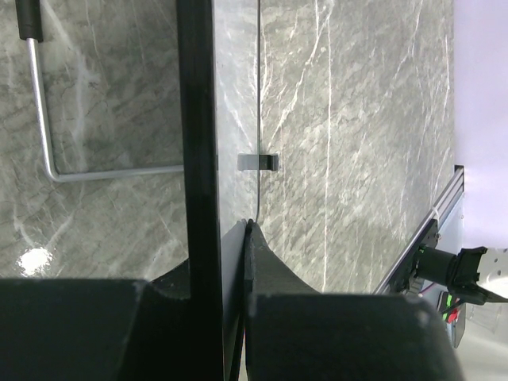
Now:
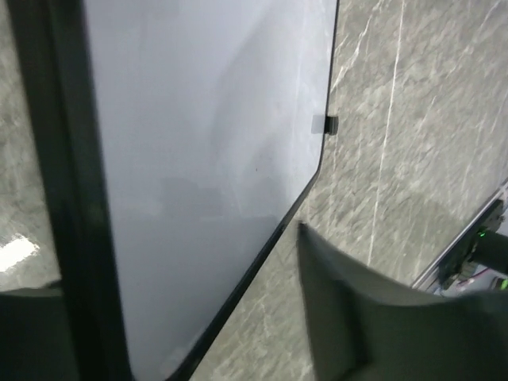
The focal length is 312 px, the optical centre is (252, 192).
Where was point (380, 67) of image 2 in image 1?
[316, 109]
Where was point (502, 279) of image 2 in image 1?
[447, 293]
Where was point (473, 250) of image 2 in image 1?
[416, 266]
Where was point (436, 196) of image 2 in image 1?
[378, 218]
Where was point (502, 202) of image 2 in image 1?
[436, 221]
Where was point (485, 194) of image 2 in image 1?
[420, 214]
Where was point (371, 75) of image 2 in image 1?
[310, 116]
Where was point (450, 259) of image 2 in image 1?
[398, 276]
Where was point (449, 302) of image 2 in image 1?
on the gripper
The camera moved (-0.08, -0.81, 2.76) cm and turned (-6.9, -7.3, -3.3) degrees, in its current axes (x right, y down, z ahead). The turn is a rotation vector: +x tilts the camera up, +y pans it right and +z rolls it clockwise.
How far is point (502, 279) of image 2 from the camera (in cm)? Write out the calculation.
Match in image 1: (447, 293)
Lens distortion: small
With the camera's turn undone = (447, 293) rotated by (6.9, 7.3, 3.3) degrees = (493, 273)
Parallax in x = 493 - 502 = -9 px, too small to triangulate
Depth ≈ 69.5 cm
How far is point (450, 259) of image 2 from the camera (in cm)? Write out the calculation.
Match in image 1: (398, 276)
Lens distortion: small
With the camera's turn undone = (398, 276) rotated by (6.9, 7.3, 3.3) degrees = (441, 251)
Parallax in x = 441 - 450 = -9 px, too small to triangulate
Depth ≈ 50.6 cm
